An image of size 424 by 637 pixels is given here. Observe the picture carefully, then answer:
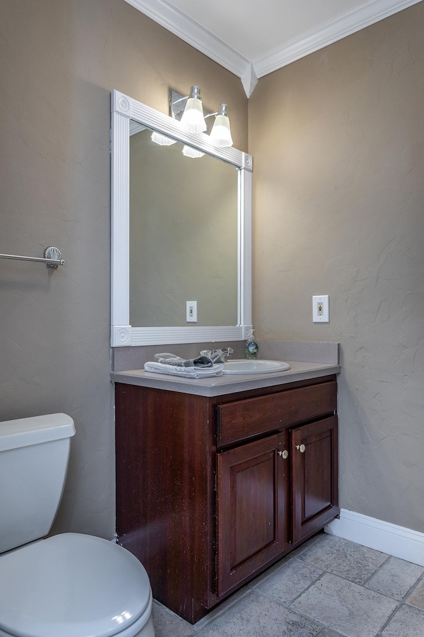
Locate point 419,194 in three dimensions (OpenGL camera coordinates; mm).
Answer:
(872, 521, -1825)

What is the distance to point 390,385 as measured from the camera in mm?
1900

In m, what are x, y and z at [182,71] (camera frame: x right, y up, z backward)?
(-0.14, 1.16, -2.04)

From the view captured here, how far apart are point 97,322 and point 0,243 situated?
1.47ft

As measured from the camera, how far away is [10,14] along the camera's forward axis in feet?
4.76

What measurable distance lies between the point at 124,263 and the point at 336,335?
1.04 metres

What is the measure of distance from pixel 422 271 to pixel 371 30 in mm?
1116

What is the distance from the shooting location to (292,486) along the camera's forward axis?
171 cm

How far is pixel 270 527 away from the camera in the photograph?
62.9 inches

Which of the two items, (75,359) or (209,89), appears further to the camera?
(209,89)

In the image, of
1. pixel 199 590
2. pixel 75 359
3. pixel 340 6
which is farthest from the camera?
pixel 340 6

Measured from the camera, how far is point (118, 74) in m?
1.78

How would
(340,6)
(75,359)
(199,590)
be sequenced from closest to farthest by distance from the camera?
(199,590), (75,359), (340,6)

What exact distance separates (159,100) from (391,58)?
1.03m

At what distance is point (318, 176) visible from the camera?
214 cm

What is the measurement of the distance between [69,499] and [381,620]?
1153 millimetres

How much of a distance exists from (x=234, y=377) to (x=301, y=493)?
627 millimetres

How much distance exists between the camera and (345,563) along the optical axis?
1.79 m

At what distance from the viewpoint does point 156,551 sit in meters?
1.54

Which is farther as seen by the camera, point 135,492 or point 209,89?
point 209,89

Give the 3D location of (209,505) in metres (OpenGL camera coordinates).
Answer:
(-0.01, -0.59, -1.37)

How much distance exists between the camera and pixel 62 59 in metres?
1.60
